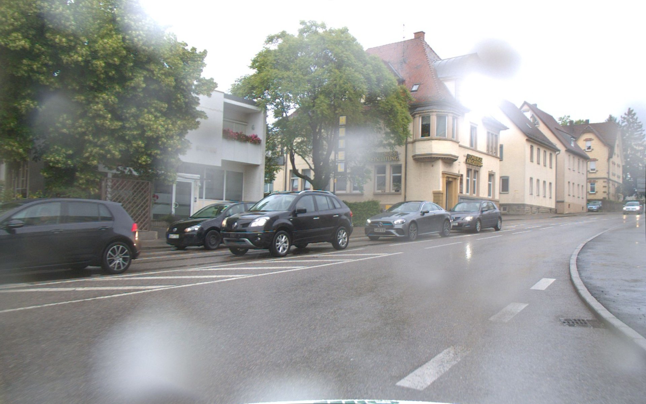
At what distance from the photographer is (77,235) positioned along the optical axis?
1003cm

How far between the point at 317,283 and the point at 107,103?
12.4 metres

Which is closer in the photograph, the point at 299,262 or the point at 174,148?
the point at 299,262

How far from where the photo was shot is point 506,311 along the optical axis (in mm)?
7314

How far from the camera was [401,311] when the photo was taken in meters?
7.27

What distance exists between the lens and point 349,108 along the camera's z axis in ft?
98.8

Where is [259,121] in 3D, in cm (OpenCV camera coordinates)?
(-420, -449, 3318)

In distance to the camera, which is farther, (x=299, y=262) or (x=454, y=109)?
(x=454, y=109)

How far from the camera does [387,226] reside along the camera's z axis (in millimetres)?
19760

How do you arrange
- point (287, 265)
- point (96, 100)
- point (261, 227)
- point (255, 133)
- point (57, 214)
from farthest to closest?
point (255, 133), point (96, 100), point (261, 227), point (287, 265), point (57, 214)

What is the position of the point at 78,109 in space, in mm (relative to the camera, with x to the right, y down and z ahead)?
(-8374, -2841, 18192)

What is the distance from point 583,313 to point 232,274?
6035 mm

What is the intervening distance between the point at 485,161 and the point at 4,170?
34579mm

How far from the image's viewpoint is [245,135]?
31607mm

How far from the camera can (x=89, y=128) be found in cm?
1800

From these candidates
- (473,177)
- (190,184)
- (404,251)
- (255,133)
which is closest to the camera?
(404,251)

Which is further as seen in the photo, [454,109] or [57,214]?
[454,109]

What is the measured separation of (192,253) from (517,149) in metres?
43.9

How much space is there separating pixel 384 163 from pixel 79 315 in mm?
35764

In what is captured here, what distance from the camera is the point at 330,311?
7124 mm

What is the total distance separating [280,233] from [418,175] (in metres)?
26.6

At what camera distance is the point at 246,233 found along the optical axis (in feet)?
45.2

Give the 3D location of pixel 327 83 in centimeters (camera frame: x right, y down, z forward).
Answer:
(-7, -625, 3092)
